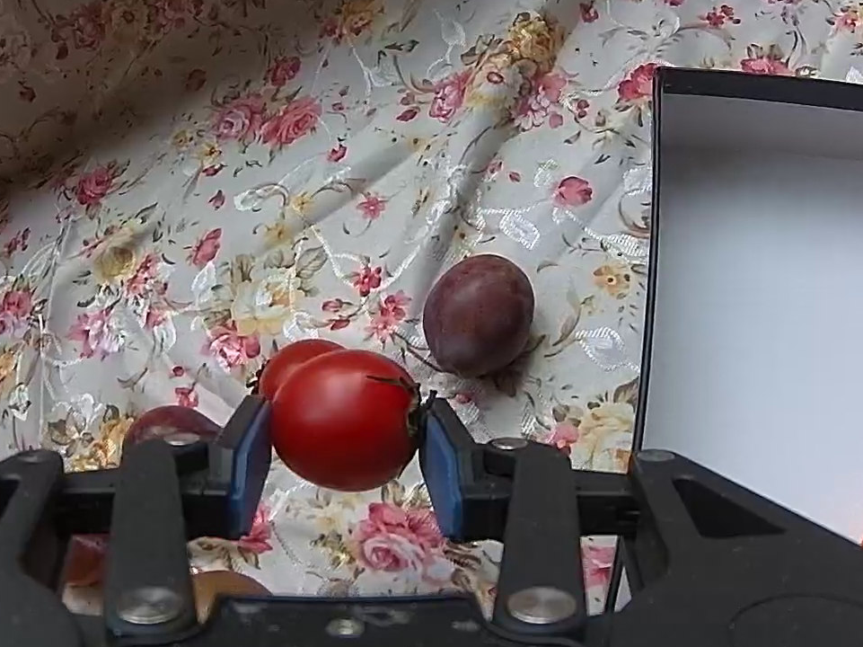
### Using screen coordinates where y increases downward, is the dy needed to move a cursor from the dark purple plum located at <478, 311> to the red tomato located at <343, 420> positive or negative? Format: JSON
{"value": "positive"}

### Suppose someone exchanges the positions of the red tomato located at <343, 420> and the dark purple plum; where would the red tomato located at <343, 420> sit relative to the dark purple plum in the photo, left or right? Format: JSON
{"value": "right"}

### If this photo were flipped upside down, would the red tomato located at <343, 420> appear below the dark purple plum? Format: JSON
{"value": "no"}

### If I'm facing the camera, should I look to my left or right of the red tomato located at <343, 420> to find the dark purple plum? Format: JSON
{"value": "left"}

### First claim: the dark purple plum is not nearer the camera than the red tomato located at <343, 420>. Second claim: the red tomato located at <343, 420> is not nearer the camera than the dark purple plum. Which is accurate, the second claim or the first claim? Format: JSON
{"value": "the first claim"}

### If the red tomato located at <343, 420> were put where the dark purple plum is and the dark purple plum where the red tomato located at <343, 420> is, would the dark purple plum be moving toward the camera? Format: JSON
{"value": "yes"}

